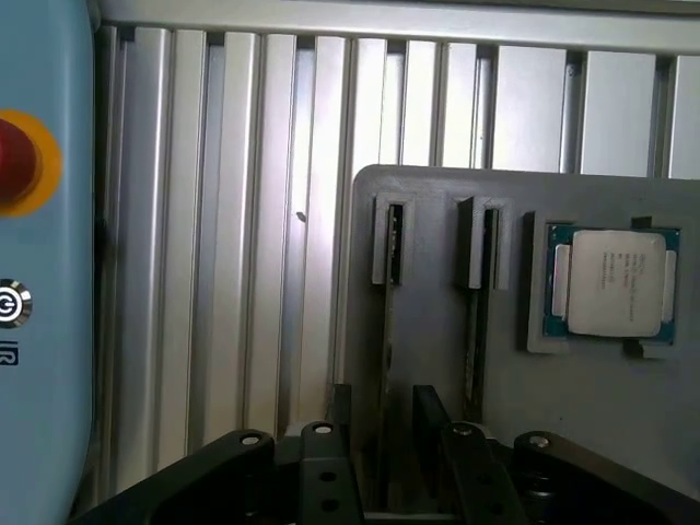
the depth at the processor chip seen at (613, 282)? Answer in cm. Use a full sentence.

The distance from the camera to the processor chip seen at (613, 282) is 17.0 cm.

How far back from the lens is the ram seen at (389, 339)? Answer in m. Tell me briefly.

The depth of the ram seen at (389, 339) is 0.180 m.

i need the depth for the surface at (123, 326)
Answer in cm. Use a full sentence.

The surface at (123, 326) has a depth from the camera of 19.3 cm.

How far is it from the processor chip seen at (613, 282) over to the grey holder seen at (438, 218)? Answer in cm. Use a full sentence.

In the real scene, the processor chip seen at (613, 282) and the grey holder seen at (438, 218) are separated by 7.4 cm, point to point.

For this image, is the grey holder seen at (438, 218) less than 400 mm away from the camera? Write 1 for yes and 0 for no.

1

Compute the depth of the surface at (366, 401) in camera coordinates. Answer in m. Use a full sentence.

The distance between the lens and the surface at (366, 401) is 0.187 m.

